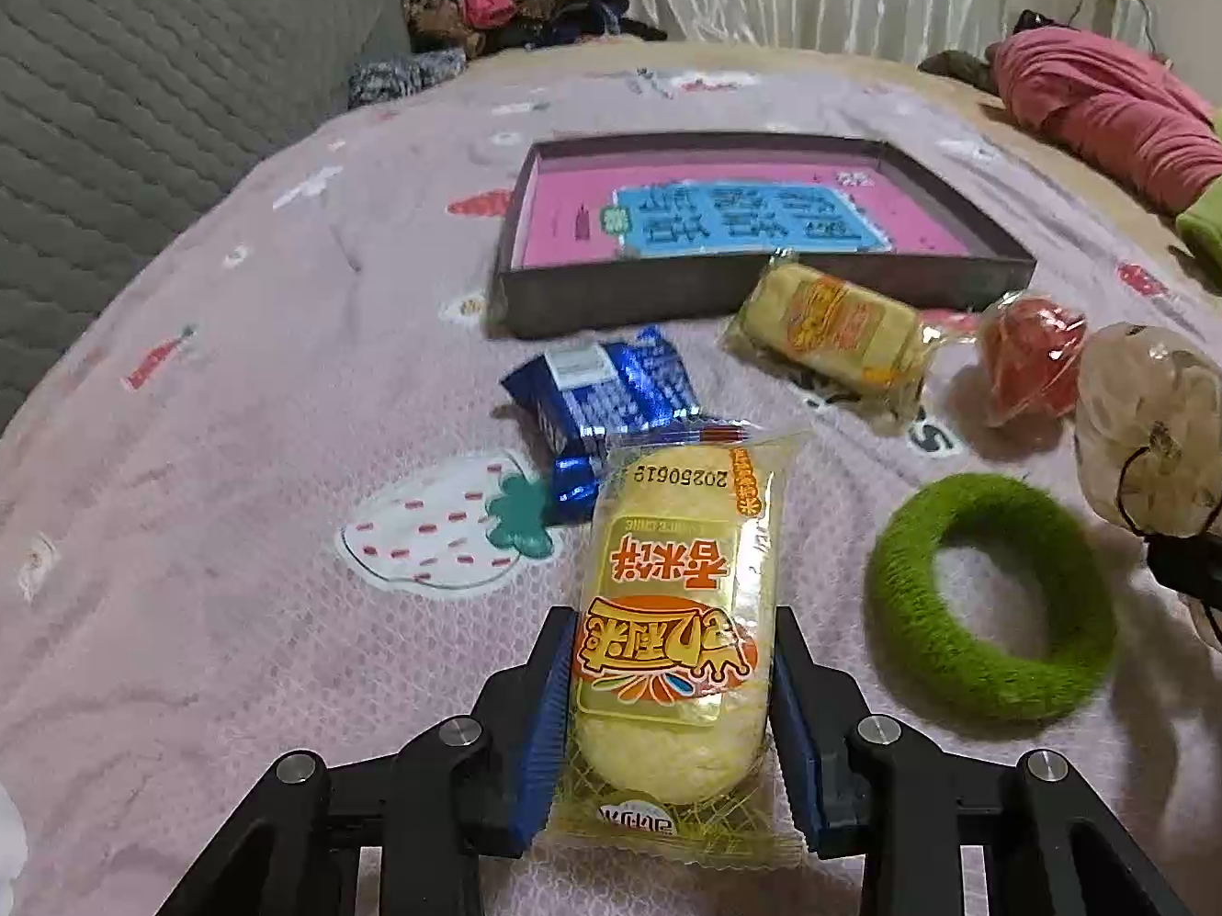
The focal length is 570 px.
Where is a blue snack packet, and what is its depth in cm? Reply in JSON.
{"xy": [590, 396], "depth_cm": 18.7}
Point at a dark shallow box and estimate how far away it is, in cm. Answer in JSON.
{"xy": [554, 296], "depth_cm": 25.4}
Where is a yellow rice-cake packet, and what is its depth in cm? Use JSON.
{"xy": [666, 769], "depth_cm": 8.9}
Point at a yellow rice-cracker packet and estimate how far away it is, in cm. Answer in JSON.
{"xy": [860, 337], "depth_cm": 21.2}
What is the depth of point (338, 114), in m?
0.823
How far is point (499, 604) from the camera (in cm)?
15.5
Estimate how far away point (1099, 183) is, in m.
0.571
